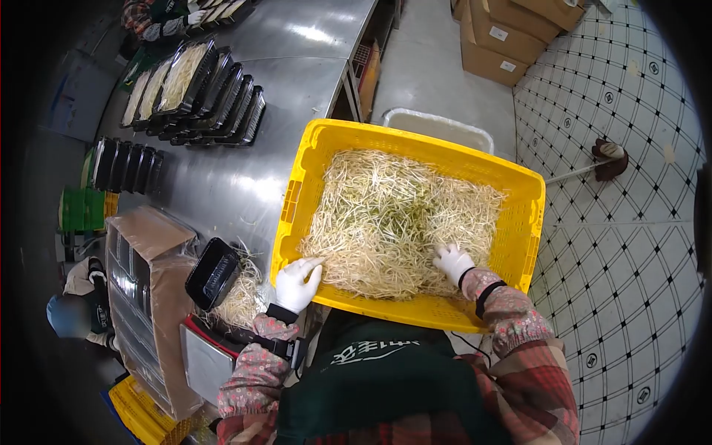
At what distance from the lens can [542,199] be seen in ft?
1.37

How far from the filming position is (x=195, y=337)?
17.82 inches

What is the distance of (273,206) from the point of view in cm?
55.8

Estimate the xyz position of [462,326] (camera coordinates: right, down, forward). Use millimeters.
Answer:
(212, 230, 421)

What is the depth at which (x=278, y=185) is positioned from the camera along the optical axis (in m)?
0.56

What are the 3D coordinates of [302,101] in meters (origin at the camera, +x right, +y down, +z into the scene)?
(-0.176, -0.334, 0.563)

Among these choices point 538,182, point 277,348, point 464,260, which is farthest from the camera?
point 464,260

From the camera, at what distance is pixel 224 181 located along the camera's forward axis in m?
0.57

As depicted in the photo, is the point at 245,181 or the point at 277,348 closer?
the point at 277,348

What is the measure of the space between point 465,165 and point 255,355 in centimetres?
62.3

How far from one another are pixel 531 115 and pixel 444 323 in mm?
1462

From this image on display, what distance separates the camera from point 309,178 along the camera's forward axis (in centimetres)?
50.7

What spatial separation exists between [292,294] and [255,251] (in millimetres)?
209

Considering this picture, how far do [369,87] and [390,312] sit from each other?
1.02 metres

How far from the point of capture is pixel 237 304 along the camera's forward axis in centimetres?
52.4

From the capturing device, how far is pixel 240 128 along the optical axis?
1.650 ft

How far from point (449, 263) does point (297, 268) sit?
1.205ft

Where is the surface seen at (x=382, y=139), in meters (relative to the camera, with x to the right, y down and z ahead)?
(0.041, -0.184, 0.499)

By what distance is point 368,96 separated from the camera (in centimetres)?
102.8

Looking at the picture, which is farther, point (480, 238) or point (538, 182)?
point (480, 238)

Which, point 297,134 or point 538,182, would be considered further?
point 297,134

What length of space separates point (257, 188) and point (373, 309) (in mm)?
425

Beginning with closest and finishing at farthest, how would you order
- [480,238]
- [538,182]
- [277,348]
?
[277,348] → [538,182] → [480,238]
